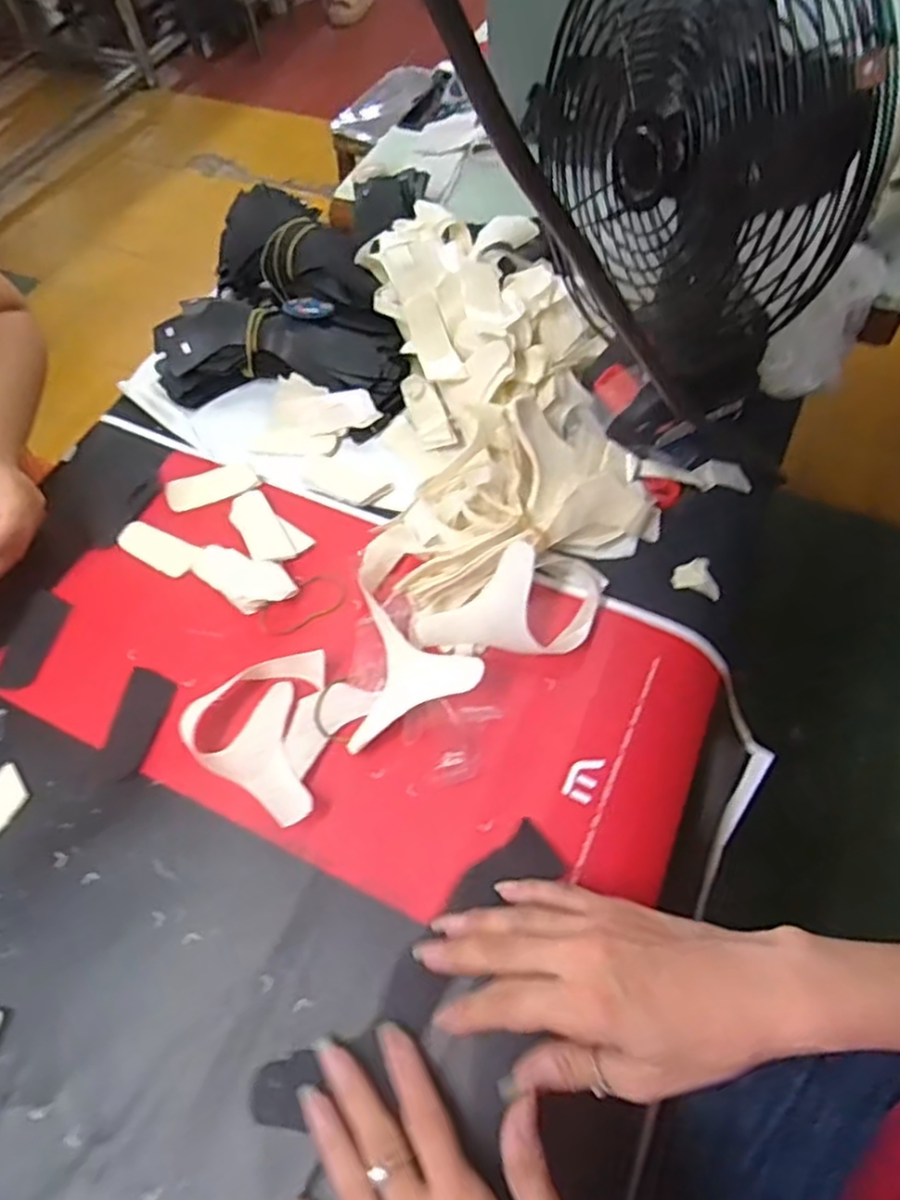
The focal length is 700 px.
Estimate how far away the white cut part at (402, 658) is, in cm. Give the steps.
Edges: (395, 525), (395, 723)
Physical size ≈ 12.8 cm
Apparent size = 723 - 525 = 198 px
Distance from the camera = focal length · physical size / apparent size = 700 · 12.8 / 198 = 45.3 cm
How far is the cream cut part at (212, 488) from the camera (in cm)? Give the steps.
Edges: (165, 500), (255, 474)
Physical size ≈ 7.1 cm
Apparent size = √((255 - 165)² + (500 - 474)²) = 94 px
Distance from the camera = focal length · physical size / apparent size = 700 · 7.1 / 94 = 52.9 cm
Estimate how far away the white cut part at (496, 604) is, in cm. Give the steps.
Edges: (411, 619), (592, 626)
Physical size ≈ 11.5 cm
Apparent size = √((592 - 411)² + (626 - 619)²) = 181 px
Distance from the camera = focal length · physical size / apparent size = 700 · 11.5 / 181 = 44.5 cm
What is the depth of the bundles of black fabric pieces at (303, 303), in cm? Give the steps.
Edges: (154, 339), (402, 339)
Physical size ≈ 20.6 cm
Apparent size = 402 - 154 = 248 px
Distance from the camera = focal length · physical size / apparent size = 700 · 20.6 / 248 = 58.1 cm
